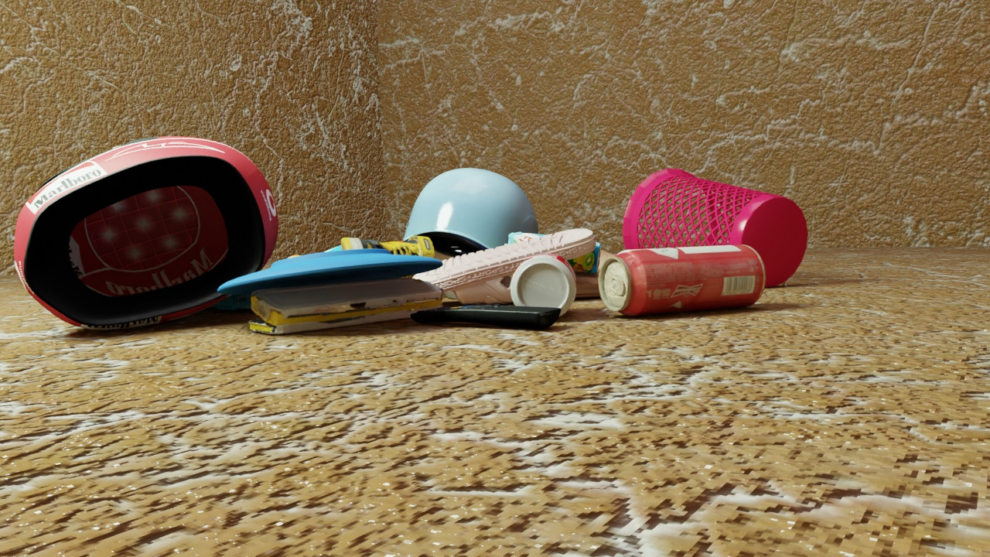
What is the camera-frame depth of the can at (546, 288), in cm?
73.0
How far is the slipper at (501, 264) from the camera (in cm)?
88.9
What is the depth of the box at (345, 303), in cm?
73.3
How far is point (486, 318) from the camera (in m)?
0.662
